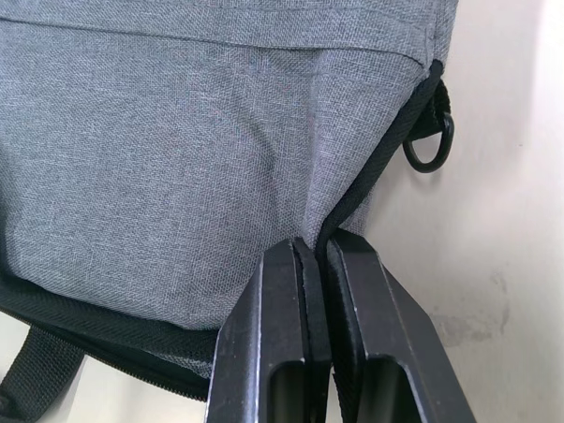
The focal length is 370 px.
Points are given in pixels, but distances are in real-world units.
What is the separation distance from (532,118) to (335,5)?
0.068 m

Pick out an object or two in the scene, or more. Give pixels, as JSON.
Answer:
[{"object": "black D-ring", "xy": [429, 145]}]

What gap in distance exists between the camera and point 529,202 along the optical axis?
106 millimetres

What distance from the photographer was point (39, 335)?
0.119 metres

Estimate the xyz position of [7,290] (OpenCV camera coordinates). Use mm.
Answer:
(-83, 24, 109)

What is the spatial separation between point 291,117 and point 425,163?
4.1cm

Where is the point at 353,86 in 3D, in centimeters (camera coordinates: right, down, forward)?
(1.7, -2.9, 8.7)

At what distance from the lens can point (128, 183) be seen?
105 millimetres

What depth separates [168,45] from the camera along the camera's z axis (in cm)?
11.2

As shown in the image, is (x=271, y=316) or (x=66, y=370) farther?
(x=66, y=370)

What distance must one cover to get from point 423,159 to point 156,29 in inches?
3.59

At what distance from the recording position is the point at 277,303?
0.064 metres

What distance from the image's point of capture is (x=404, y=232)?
11.1cm

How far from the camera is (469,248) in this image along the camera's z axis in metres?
0.107

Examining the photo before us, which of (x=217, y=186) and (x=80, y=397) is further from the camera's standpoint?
(x=80, y=397)

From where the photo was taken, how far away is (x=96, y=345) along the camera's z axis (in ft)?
0.342

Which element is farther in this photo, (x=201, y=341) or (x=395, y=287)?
(x=201, y=341)

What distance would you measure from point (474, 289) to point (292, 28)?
8.8cm
